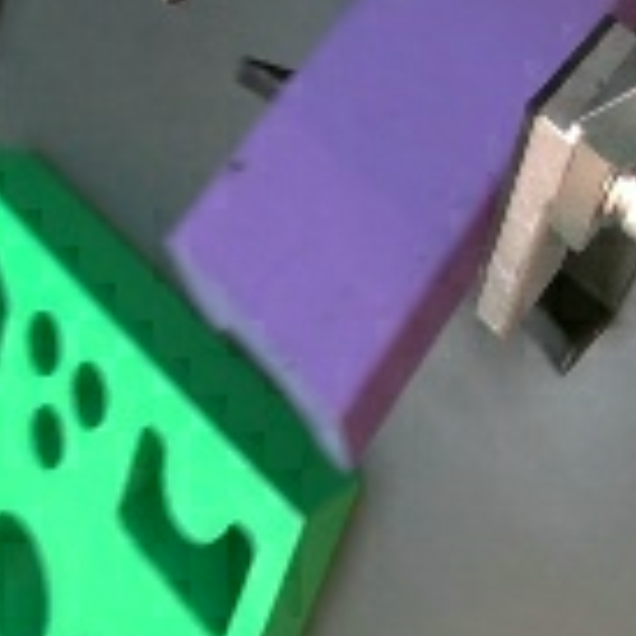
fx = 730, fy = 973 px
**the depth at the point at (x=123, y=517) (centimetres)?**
30.7 cm

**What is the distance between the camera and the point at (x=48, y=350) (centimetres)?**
33.3 cm

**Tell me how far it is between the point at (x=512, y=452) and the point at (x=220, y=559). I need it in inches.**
5.1 in

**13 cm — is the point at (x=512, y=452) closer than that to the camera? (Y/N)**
N

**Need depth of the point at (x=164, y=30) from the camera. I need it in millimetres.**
336 mm

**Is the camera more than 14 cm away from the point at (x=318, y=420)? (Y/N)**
Y

